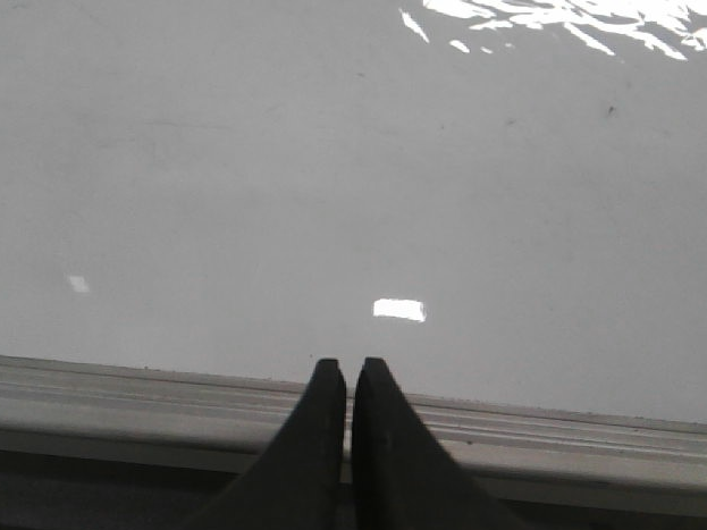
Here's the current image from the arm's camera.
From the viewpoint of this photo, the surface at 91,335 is 7 inches away.
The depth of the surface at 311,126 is 8 inches.
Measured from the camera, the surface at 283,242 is 7 inches away.
